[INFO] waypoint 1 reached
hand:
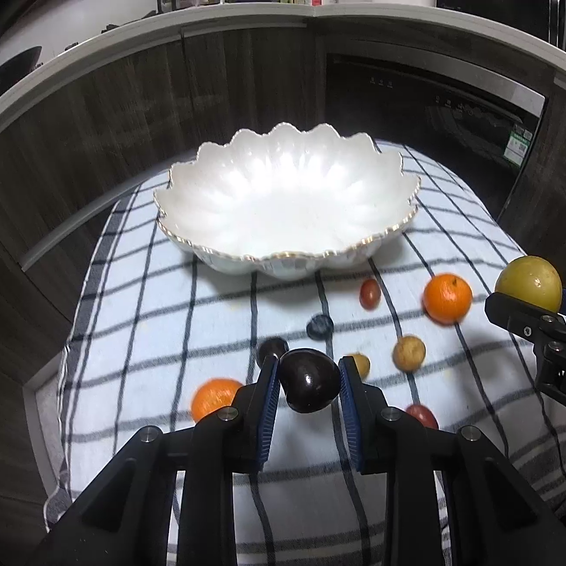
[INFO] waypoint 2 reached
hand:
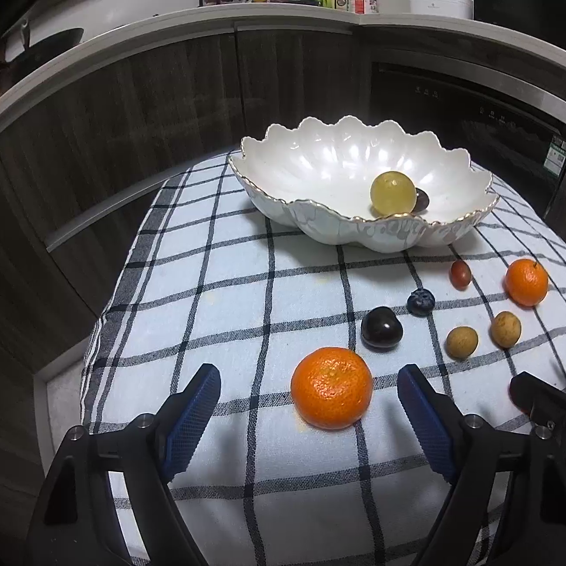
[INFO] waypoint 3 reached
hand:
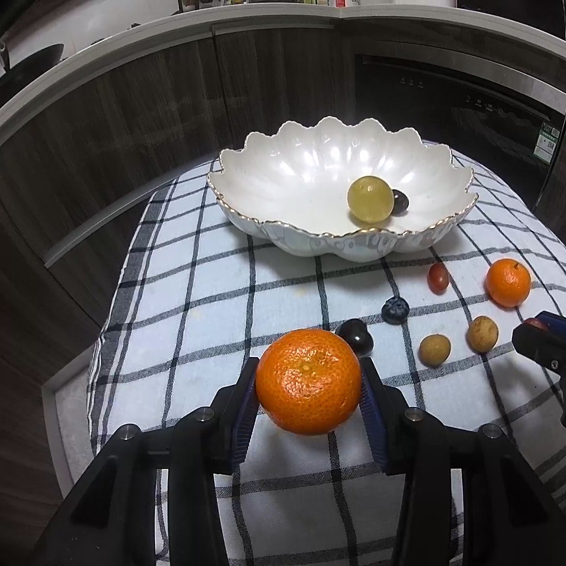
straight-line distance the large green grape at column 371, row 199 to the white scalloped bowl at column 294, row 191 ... 11.4 centimeters
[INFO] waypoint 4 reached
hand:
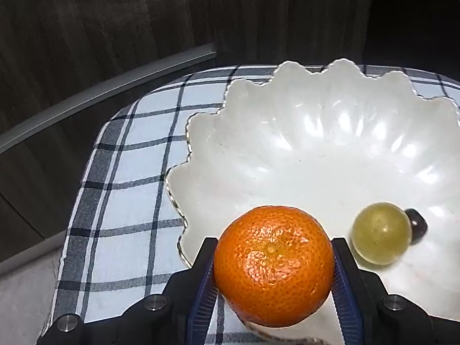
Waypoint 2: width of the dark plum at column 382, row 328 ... 2.7 centimeters
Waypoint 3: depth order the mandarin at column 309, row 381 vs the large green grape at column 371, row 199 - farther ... the large green grape
